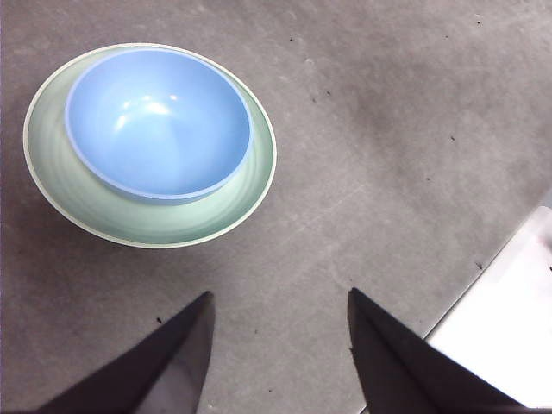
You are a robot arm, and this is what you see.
Suppose the left side of the image were blacked out. Would the plate seen at (x=138, y=219) be hidden?
1) yes 2) no
-> 1
From the camera's own point of view, is the plate seen at (x=138, y=219) toward its right or left?
1) right 2) left
-> 2
